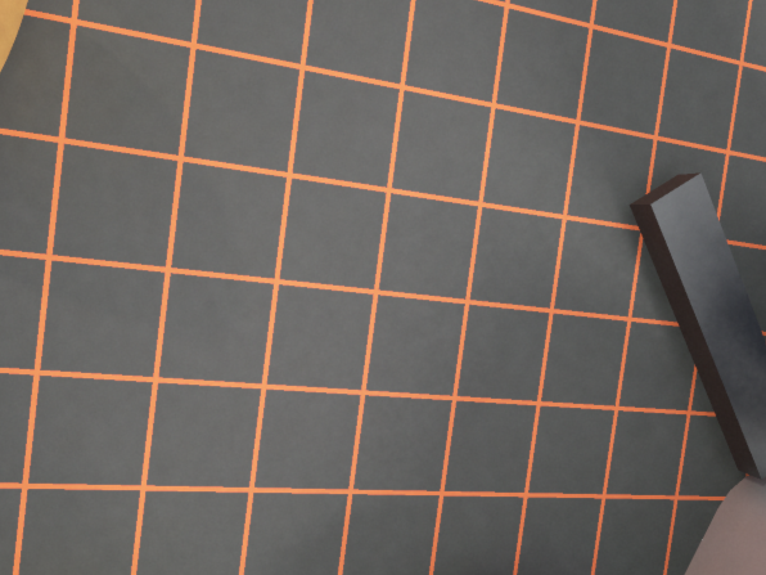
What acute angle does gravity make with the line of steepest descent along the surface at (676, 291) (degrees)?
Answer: 0
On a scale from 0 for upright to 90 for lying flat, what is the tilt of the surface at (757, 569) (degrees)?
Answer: 0
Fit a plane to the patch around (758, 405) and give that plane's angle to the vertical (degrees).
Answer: 90
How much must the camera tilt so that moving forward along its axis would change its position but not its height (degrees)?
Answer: 69
